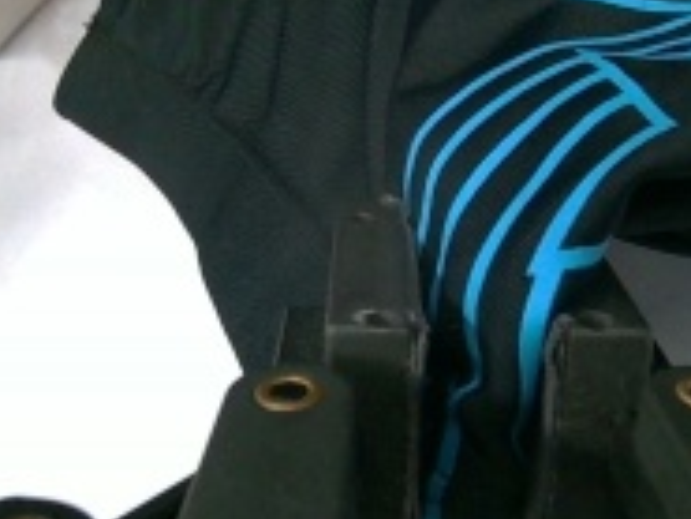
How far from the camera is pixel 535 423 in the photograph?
0.264 ft

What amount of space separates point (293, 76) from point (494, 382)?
0.281 feet

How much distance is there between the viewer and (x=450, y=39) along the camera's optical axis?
121 millimetres

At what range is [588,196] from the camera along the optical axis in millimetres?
81

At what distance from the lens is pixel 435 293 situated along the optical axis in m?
0.090

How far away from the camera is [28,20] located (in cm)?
32.8

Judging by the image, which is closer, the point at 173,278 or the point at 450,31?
the point at 450,31

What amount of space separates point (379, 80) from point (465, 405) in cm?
6.6

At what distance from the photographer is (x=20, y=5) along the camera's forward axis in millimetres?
319

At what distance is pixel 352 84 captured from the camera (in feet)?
0.458

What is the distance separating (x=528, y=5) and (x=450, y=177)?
3.4 centimetres

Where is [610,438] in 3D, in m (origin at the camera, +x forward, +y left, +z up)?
(0.075, -0.024, -0.016)

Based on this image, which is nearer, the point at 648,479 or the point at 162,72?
the point at 648,479

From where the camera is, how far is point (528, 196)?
0.085m

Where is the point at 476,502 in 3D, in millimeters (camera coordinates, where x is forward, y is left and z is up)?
(85, -13, -25)

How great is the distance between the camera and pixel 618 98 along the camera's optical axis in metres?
0.090

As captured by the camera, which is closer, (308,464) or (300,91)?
(308,464)

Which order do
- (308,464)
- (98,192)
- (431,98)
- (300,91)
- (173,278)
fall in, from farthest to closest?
(98,192), (173,278), (300,91), (431,98), (308,464)

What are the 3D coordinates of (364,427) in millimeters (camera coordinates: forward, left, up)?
(78, -2, -16)

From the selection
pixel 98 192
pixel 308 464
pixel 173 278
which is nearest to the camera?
pixel 308 464

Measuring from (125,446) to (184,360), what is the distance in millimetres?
29

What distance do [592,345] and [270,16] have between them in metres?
0.109
